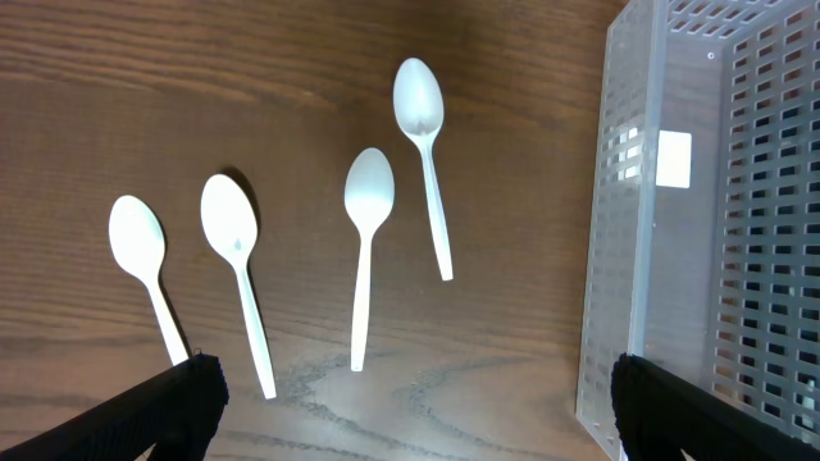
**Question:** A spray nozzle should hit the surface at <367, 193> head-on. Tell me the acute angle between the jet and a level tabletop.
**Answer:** 85 degrees

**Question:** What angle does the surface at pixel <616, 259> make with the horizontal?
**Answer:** 83 degrees

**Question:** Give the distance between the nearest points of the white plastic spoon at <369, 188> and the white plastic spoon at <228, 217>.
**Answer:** 58 mm

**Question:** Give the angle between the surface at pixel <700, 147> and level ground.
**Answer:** 1 degree

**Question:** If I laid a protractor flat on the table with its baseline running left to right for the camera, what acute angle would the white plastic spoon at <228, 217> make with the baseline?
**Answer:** 79 degrees

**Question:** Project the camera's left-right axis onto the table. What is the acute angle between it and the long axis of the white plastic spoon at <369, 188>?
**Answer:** 90 degrees

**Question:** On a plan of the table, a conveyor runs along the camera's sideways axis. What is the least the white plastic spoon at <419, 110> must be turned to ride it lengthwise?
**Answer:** 82 degrees

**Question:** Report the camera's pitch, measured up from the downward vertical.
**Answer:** 4 degrees

